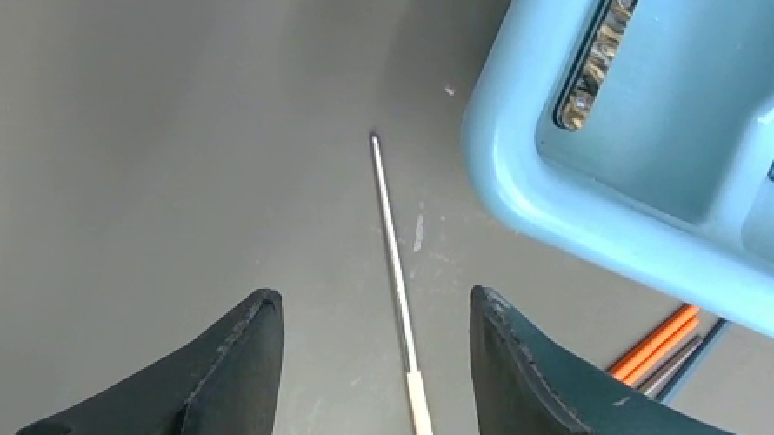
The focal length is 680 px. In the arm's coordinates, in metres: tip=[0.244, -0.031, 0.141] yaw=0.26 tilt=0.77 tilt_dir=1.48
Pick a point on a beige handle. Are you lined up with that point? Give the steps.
Beige handle: pixel (423, 428)
Going straight down, the gripper lands at: (277, 217)
Gap right in the picture ≈ 0.064 m
Gap up in the picture ≈ -0.100 m
Picture right, in the arm's axes = (cos(yaw), sin(yaw)) = (cos(0.26), sin(0.26)) = (0.966, 0.257)
Picture up, in the arm's axes = (-sin(yaw), cos(yaw)) = (-0.257, 0.966)
Move = gap right × picture right + gap up × picture up = 0.064 × (0.966, 0.257) + (-0.100) × (-0.257, 0.966) = (0.088, -0.080) m
New position = tip + move = (0.244, -0.031) + (0.088, -0.080) = (0.332, -0.111) m
Distance to move = √(0.088² + (-0.080)²) = 0.119 m
Lined up (within 0.02 m)? 0.119 ≥ 0.02, so no
